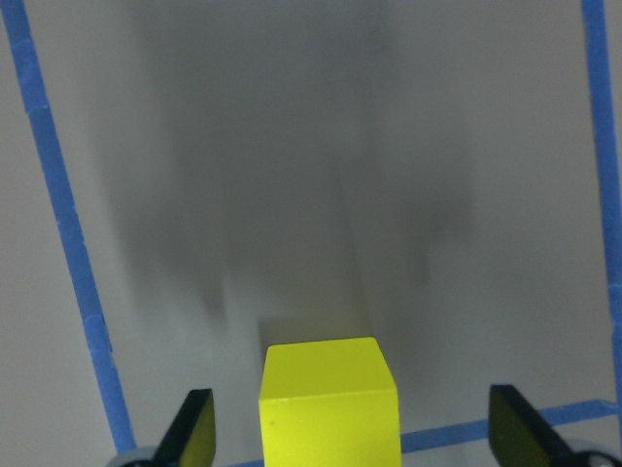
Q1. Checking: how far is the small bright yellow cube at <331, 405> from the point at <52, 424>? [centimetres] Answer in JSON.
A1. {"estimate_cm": 13.7}

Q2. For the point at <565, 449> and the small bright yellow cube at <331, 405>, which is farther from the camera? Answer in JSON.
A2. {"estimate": "small bright yellow cube at <331, 405>"}

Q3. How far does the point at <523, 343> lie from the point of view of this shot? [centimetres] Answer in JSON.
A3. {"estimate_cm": 20.8}

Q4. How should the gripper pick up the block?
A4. Center the fingers on two opposite sides of it and close them gently before lifting.

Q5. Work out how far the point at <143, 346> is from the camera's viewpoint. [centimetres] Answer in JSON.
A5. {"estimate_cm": 20.2}

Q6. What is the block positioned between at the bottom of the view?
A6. The two dark gripper fingers.

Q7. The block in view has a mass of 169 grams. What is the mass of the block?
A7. The block has a mass of 169 grams.

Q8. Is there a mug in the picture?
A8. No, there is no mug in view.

